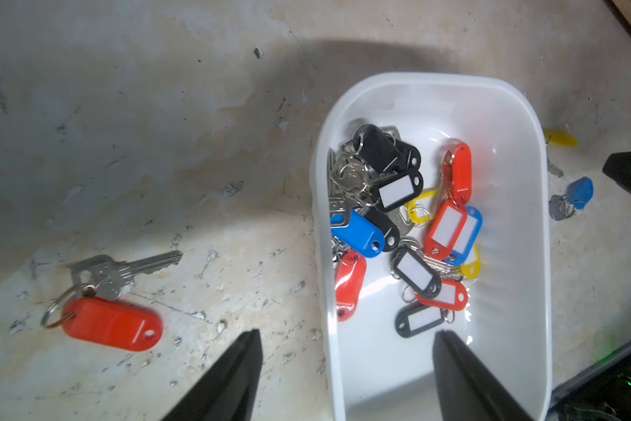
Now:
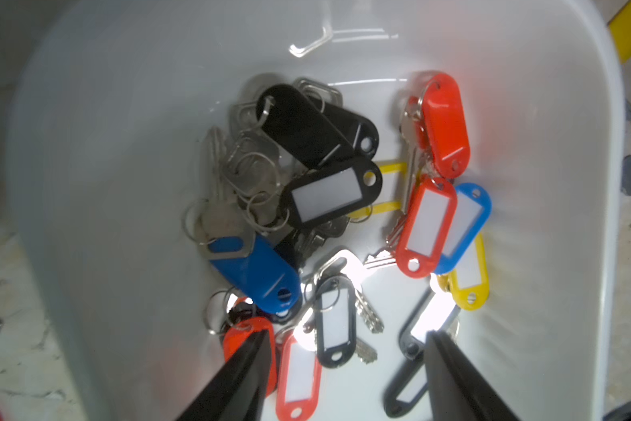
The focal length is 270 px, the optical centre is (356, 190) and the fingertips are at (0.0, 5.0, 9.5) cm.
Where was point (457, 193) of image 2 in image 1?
[466, 211]
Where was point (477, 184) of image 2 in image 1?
[475, 207]
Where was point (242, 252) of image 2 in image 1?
[342, 223]
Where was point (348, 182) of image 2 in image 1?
[407, 183]
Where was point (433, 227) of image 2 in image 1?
[450, 230]
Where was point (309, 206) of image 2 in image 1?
[387, 197]
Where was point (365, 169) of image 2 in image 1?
[415, 176]
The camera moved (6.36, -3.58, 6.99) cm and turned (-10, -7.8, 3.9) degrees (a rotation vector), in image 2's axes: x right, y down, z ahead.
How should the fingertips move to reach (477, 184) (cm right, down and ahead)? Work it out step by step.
Same point in image 1: (475, 207)
Lens distortion: small
With the camera's turn undone = (475, 207) rotated by (10, 7.8, -3.9) degrees = (522, 149)
Shift in x = 522 - 477 = 45 px
Pixels from centre = 522 - 356 = 166 px
Depth = (focal length * move right - pixels from centre * move ahead) / shift = (270 * 6.36 - 166 * 6.99) / 45 = (1717.2 - 1160.34) / 45 = 556.86 / 45 = 12.4 cm
Right of the camera = (x - centre x) * depth / focal length = (477 - 356) * 12.4 / 270 = 5.6 cm
Down from the camera = (y - centre y) * depth / focal length = (184 - 190) * 12.4 / 270 = -0.3 cm
Offset = (right, down, depth) - fingertips = (5.6, -0.3, 12.4) - (0.0, 5.0, 9.5) = (5.6, -5.3, 2.9) cm
Between the fingers? no
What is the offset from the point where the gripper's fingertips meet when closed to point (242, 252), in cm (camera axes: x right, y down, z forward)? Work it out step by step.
Same point in image 1: (342, 223)
Lens distortion: small
With the camera's turn undone = (342, 223) rotated by (10, 7.8, -3.9) degrees = (380, 175)
Shift in x = 380 - 242 = 138 px
Pixels from centre = 380 - 356 = 24 px
Depth = (focal length * move right - pixels from centre * move ahead) / shift = (270 * 6.36 - 24 * 6.99) / 138 = (1717.2 - 167.76) / 138 = 1549.44 / 138 = 11.2 cm
Right of the camera: about -4.8 cm
Down from the camera: about 2.4 cm
Offset = (right, down, depth) - fingertips = (-4.8, 2.4, 11.2) - (0.0, 5.0, 9.5) = (-4.8, -2.6, 1.7) cm
Between the fingers? no
